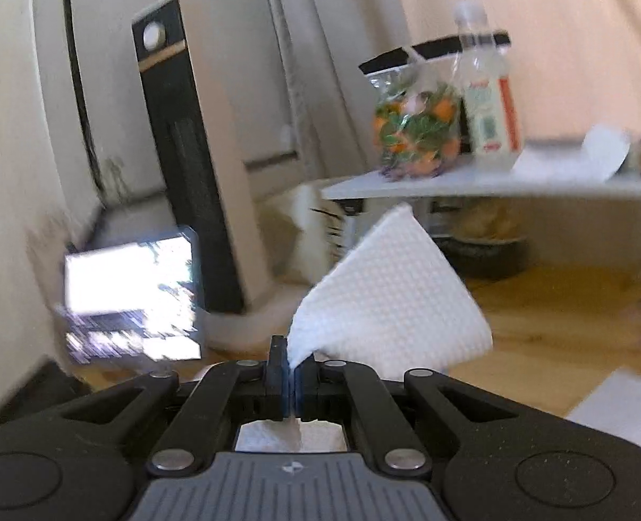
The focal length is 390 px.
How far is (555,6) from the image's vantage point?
16.94 inches

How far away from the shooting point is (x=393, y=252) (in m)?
0.135

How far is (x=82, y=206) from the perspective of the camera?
56.1 centimetres

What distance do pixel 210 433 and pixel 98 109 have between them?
0.675 meters

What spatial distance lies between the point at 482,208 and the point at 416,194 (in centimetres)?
26.2

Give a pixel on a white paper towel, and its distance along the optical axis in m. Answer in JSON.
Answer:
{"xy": [385, 311], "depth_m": 0.129}

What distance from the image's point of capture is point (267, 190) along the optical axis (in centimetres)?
83.3

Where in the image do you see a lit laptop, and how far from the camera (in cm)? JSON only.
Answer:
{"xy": [133, 296], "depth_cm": 49.4}

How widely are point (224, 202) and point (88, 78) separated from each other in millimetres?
339

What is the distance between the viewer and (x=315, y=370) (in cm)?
10.6

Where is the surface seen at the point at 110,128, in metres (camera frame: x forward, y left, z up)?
(0.581, 0.356, 0.226)

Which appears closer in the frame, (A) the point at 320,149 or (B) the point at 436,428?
(B) the point at 436,428

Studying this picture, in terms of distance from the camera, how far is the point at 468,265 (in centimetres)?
64.5

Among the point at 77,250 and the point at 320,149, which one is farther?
the point at 320,149

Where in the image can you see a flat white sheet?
(638,413)

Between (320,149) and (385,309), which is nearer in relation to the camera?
(385,309)

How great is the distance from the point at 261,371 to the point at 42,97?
650 mm

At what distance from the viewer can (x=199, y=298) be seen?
48.5cm

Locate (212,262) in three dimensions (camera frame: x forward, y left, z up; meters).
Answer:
(0.602, 0.168, -0.003)

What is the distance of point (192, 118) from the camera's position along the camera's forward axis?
0.524m
